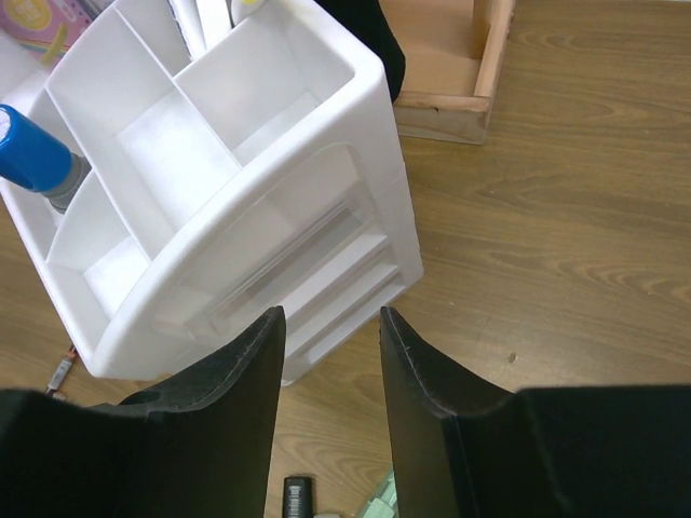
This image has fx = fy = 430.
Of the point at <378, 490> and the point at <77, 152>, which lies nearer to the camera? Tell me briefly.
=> The point at <77, 152>, I think.
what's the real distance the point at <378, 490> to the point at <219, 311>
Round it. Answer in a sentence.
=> The distance is about 9 inches.
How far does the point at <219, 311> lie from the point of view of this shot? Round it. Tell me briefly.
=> Looks like 9 inches.
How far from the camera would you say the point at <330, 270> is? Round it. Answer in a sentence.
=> The depth is 10 inches.
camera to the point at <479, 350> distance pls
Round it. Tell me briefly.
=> Roughly 14 inches from the viewpoint.
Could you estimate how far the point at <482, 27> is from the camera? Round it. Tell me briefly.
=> 16 inches or so.
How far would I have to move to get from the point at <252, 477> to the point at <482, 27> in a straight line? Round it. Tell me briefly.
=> Around 17 inches.
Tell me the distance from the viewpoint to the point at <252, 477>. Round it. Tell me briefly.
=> About 4 inches from the camera.
